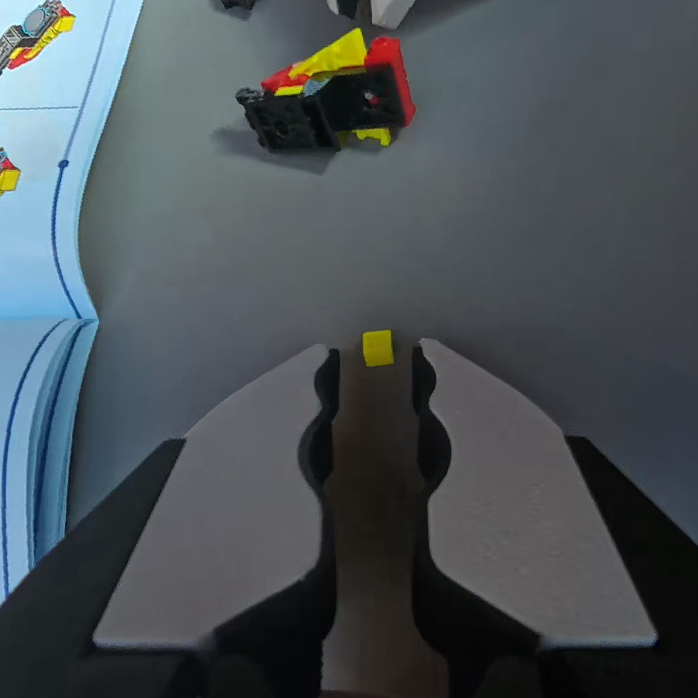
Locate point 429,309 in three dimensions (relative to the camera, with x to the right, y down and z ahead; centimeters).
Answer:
(2.4, -1.0, 15.0)

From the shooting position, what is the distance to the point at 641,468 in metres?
0.130

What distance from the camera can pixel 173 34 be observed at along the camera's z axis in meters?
0.189

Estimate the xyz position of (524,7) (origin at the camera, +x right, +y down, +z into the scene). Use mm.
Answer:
(55, -104, 168)

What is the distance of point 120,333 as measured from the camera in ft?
0.542

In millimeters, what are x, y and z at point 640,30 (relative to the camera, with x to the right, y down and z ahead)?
(88, -93, 160)

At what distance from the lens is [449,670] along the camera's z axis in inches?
4.93

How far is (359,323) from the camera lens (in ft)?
0.501

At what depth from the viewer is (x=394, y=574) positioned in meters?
0.134

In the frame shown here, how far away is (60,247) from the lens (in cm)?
15.8

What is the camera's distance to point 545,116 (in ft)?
0.519

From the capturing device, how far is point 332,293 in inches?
6.16
